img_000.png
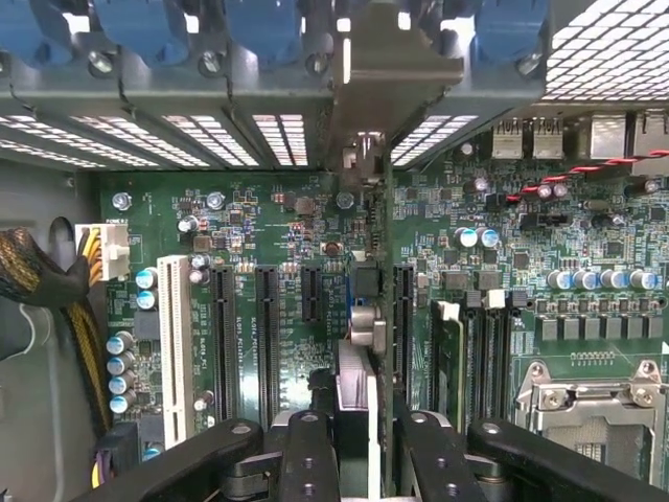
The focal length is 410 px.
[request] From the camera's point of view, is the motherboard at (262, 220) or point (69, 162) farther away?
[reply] the motherboard at (262, 220)
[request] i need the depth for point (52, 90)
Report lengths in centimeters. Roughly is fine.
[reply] 8 cm
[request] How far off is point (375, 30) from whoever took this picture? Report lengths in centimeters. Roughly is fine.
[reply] 7 cm
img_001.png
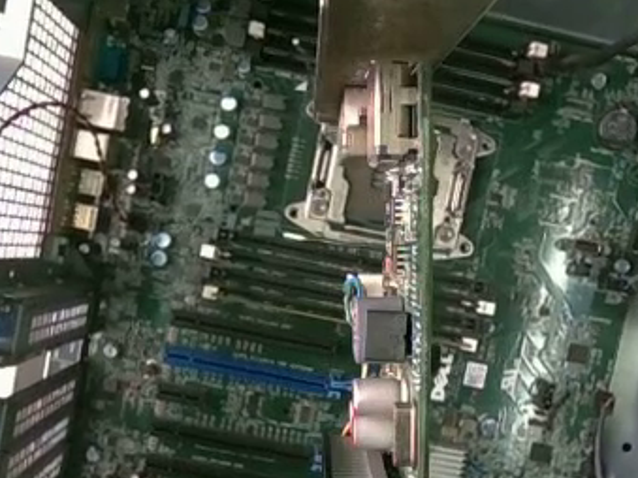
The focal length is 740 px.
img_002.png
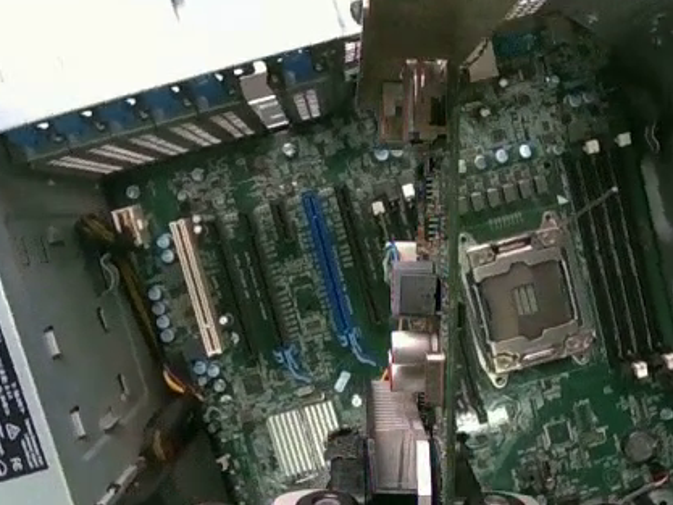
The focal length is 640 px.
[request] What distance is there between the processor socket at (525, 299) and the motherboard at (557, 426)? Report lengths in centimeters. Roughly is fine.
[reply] 9 cm
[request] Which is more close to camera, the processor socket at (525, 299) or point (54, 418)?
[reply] point (54, 418)
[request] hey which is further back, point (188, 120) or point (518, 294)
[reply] point (518, 294)
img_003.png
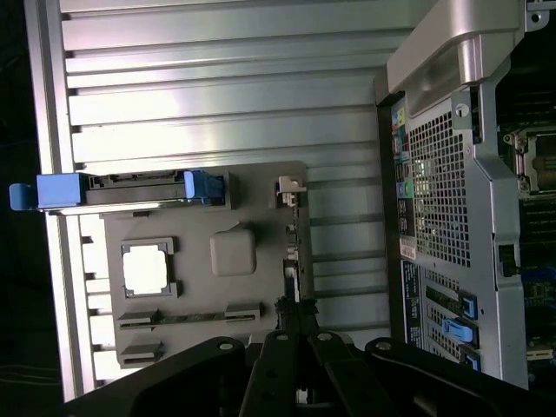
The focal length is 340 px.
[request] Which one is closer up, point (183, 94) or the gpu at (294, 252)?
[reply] the gpu at (294, 252)
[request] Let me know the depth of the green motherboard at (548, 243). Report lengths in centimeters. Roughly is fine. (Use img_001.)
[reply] 41 cm
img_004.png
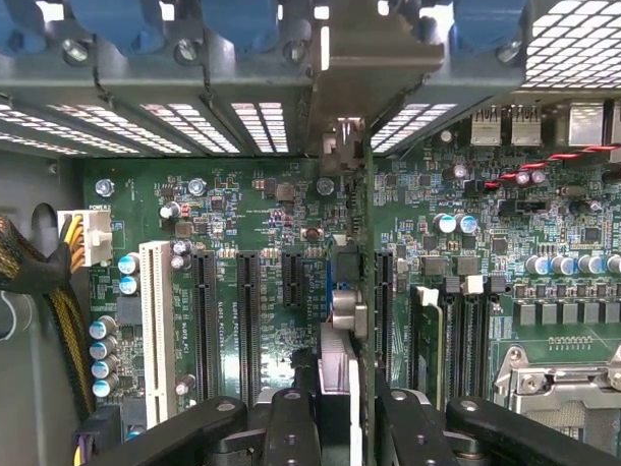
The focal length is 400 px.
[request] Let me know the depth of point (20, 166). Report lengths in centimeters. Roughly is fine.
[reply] 15 cm
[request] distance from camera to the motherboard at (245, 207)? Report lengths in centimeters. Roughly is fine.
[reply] 19 cm
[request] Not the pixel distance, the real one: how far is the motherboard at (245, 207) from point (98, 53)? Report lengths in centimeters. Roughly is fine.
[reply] 11 cm
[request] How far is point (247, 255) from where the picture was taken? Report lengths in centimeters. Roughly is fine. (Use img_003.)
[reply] 23 cm
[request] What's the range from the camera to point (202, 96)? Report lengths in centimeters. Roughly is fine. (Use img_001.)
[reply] 40 cm
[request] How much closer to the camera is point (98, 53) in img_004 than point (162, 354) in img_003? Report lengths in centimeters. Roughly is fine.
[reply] 29 cm
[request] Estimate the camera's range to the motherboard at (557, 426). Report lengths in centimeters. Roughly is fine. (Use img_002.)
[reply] 41 cm
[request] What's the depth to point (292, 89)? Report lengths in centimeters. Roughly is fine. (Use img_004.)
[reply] 8 cm
